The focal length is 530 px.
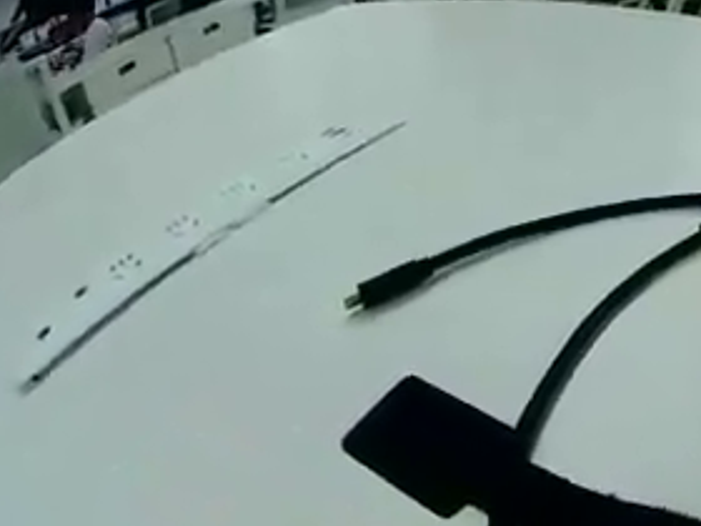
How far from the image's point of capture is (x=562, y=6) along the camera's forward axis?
25.04 inches

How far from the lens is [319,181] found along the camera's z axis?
322 mm

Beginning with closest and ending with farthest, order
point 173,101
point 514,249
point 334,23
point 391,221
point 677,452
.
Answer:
1. point 677,452
2. point 514,249
3. point 391,221
4. point 173,101
5. point 334,23

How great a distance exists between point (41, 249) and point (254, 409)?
0.306 metres

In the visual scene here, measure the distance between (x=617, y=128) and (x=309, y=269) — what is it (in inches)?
8.02

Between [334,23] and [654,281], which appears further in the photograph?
[334,23]

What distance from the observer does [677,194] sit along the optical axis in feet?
0.724

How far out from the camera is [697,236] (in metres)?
0.187

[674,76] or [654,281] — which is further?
[674,76]

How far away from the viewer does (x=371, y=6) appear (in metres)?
0.921

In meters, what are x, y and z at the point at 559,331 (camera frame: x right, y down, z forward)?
(0.072, 0.024, 0.173)

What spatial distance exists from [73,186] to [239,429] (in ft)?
1.393

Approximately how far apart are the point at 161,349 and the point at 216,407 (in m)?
0.055

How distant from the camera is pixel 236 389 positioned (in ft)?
0.643

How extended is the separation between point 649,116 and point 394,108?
0.615 feet

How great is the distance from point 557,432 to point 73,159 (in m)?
0.650

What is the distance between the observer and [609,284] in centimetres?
18.4

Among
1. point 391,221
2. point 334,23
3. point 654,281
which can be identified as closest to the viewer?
point 654,281

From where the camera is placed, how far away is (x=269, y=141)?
0.405m

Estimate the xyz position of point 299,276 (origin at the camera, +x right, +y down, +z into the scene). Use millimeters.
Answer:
(-24, 6, 244)

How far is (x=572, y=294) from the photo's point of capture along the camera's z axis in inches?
7.34

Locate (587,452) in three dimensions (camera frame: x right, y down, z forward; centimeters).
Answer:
(6.6, 5.4, 13.3)

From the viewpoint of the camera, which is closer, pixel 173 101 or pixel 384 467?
pixel 384 467
